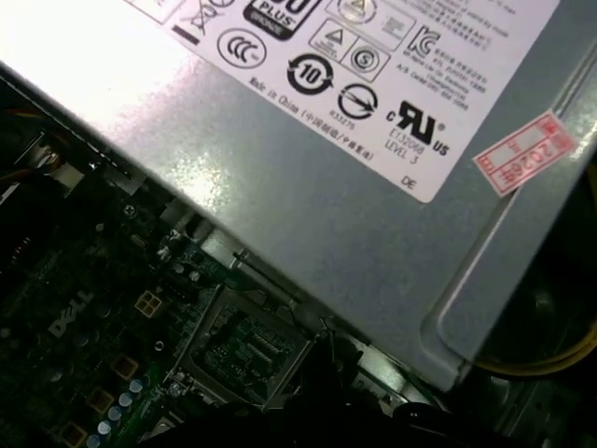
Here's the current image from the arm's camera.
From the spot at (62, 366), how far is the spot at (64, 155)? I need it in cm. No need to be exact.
10 cm
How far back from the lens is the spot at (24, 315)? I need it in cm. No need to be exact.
18 cm
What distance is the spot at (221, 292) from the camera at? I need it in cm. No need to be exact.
19 cm
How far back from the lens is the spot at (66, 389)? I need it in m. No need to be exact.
0.18 m
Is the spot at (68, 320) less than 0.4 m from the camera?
yes
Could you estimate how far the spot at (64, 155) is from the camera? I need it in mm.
169 mm
